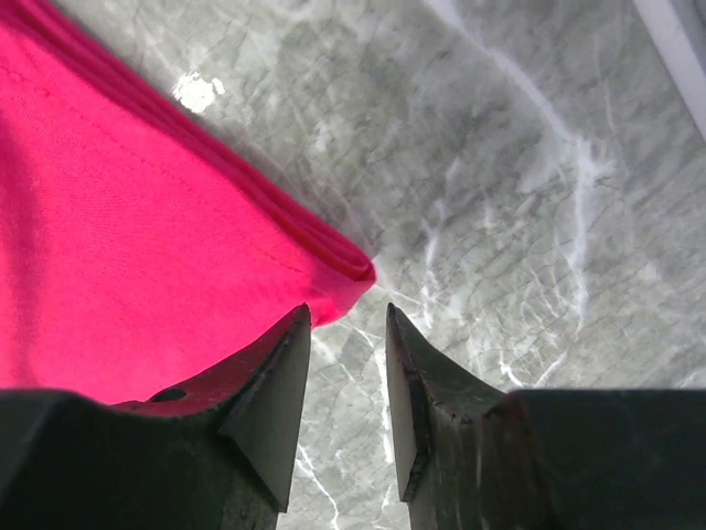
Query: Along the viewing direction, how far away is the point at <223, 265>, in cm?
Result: 15.8 cm
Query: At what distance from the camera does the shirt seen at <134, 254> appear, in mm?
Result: 155 mm
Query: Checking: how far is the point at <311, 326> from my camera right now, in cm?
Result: 17.1 cm
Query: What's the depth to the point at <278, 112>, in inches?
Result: 5.3 in
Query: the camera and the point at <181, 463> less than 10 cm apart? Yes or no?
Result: Yes
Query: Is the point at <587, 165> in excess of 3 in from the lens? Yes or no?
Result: Yes
